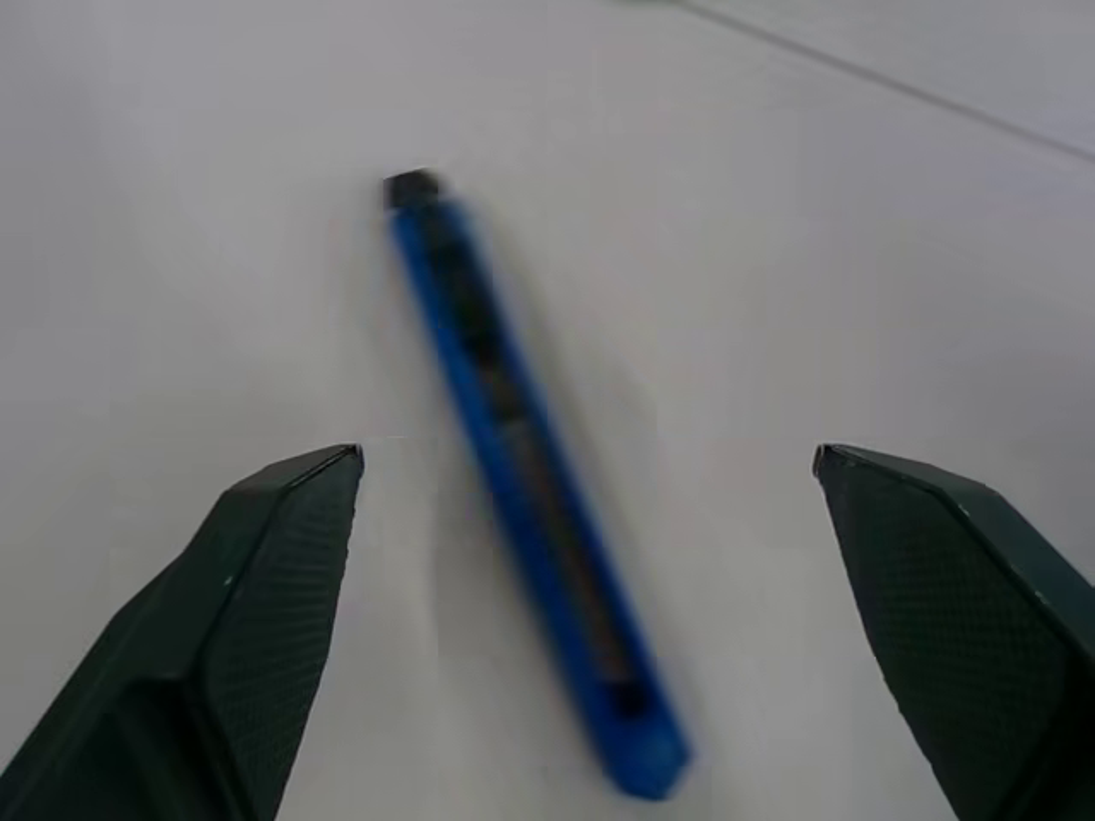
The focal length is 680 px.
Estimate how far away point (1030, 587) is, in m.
0.061
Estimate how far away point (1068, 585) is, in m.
0.062
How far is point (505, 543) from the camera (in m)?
0.128
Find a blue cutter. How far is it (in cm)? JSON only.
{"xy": [522, 462], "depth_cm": 13.1}
